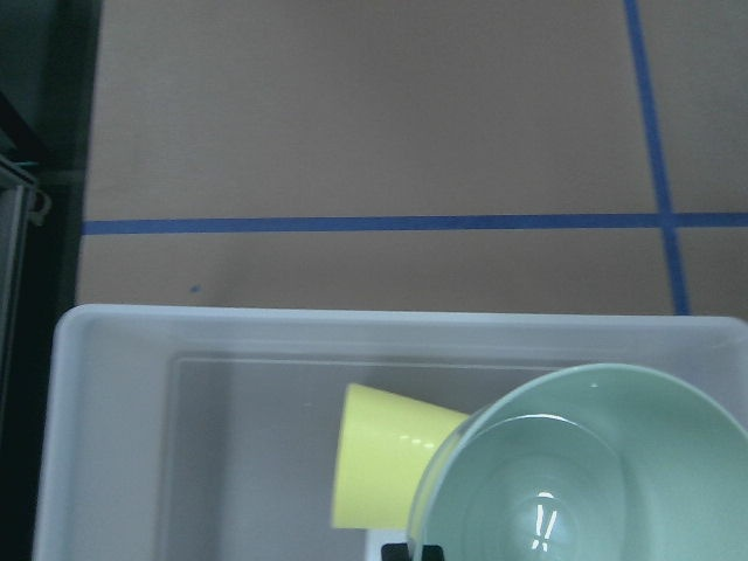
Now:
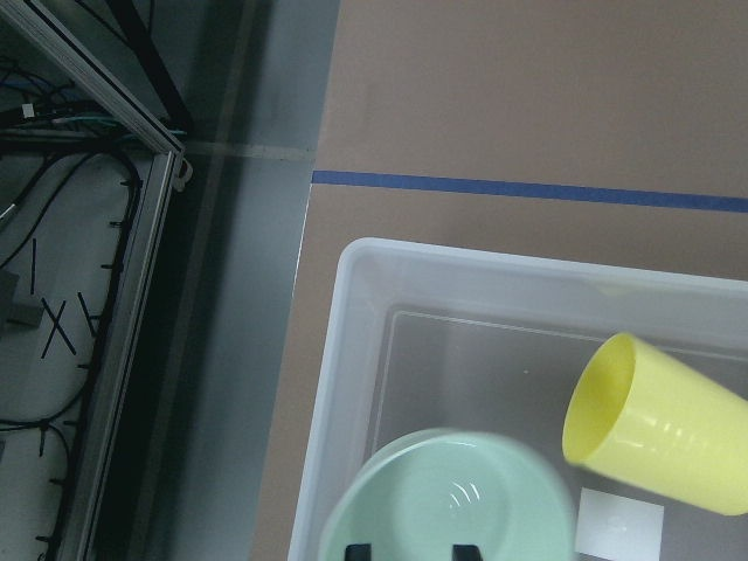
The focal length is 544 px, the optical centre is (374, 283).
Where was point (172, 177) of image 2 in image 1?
[26, 211]
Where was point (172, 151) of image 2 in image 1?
[22, 185]
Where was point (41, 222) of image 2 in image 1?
out of view
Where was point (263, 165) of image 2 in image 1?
hidden
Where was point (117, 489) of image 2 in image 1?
out of view
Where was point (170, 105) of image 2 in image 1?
[16, 137]
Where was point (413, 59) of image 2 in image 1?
[178, 97]
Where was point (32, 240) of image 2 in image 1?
out of view
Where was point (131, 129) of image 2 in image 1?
out of view
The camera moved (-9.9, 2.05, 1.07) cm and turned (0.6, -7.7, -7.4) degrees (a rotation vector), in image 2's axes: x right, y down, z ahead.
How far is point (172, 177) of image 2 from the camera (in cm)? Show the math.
Match in image 1: (26, 211)
Lens distortion: small
With the camera's turn undone = (26, 211) rotated by (-0.6, 7.7, 7.4) degrees = (132, 185)
Shift in x = 132 − 172 = -40 px
Pixels from centre = 132 − 374 = -242 px
Depth = (focal length × move right − pixels from centre × move ahead) / shift = (544 × (-9.9) − (-242) × 1.07) / (-40) = (-5385.6 − (-258.94)) / (-40) = -5126.66 / (-40) = 128.2 cm
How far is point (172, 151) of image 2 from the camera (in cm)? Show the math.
Match in image 1: (22, 185)
Lens distortion: small
With the camera's turn undone = (22, 185) rotated by (-0.6, 7.7, 7.4) degrees = (132, 161)
Shift in x = 132 − 172 = -40 px
Pixels from centre = 132 − 374 = -242 px
Depth = (focal length × move right − pixels from centre × move ahead) / shift = (544 × (-9.9) − (-242) × 1.07) / (-40) = (-5385.6 − (-258.94)) / (-40) = -5126.66 / (-40) = 128.2 cm
